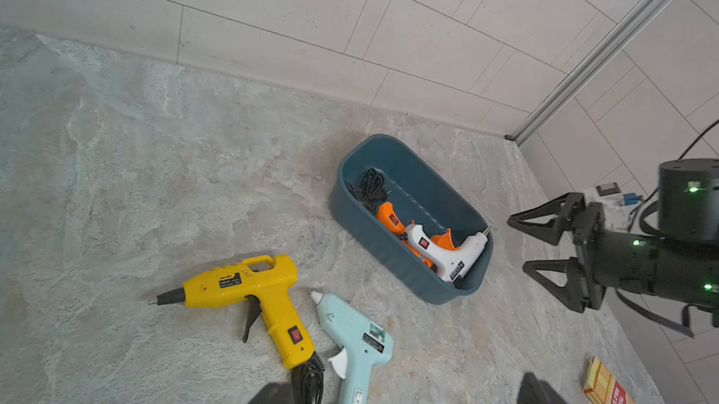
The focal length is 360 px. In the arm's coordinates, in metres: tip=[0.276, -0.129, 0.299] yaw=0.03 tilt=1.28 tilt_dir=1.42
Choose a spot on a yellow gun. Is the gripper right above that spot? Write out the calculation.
Yellow gun: at (259, 280)
Spot straight below the gripper: below the picture
Gap right in the picture ~ -0.019 m
Gap up in the picture ~ 0.161 m
Picture right, in the arm's axes = (cos(yaw), sin(yaw)) = (cos(0.03), sin(0.03)) = (1.000, 0.030)
Picture up, in the arm's axes = (-sin(yaw), cos(yaw)) = (-0.030, 1.000)
Move = gap right * picture right + gap up * picture up = -0.019 * (1.000, 0.030) + 0.161 * (-0.030, 1.000) = (-0.024, 0.160) m
New position = tip + move = (0.276, -0.129) + (-0.024, 0.160) = (0.252, 0.031) m
Length of the move = sqrt((-0.024)**2 + 0.160**2) = 0.162 m
Lined up (within 0.02 m)? 0.162 >= 0.02, so no
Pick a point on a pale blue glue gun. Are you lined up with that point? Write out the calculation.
Pale blue glue gun: at (365, 342)
Spot straight below the gripper: below the picture
Gap right in the picture ~ 0.104 m
Gap up in the picture ~ 0.128 m
Picture right, in the arm's axes = (cos(yaw), sin(yaw)) = (cos(0.03), sin(0.03)) = (1.000, 0.030)
Picture up, in the arm's axes = (-sin(yaw), cos(yaw)) = (-0.030, 1.000)
Move = gap right * picture right + gap up * picture up = 0.104 * (1.000, 0.030) + 0.128 * (-0.030, 1.000) = (0.100, 0.131) m
New position = tip + move = (0.276, -0.129) + (0.100, 0.131) = (0.376, 0.002) m
Length of the move = sqrt(0.100**2 + 0.131**2) = 0.165 m
Lined up (within 0.02 m)? 0.165 >= 0.02, so no
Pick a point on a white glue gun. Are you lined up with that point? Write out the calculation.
White glue gun: at (453, 260)
Spot straight below the gripper: below the picture
Gap right in the picture ~ 0.219 m
Gap up in the picture ~ 0.251 m
Picture right, in the arm's axes = (cos(yaw), sin(yaw)) = (cos(0.03), sin(0.03)) = (1.000, 0.030)
Picture up, in the arm's axes = (-sin(yaw), cos(yaw)) = (-0.030, 1.000)
Move = gap right * picture right + gap up * picture up = 0.219 * (1.000, 0.030) + 0.251 * (-0.030, 1.000) = (0.211, 0.258) m
New position = tip + move = (0.276, -0.129) + (0.211, 0.258) = (0.487, 0.129) m
Length of the move = sqrt(0.211**2 + 0.258**2) = 0.333 m
Lined up (within 0.02 m)? 0.333 >= 0.02, so no
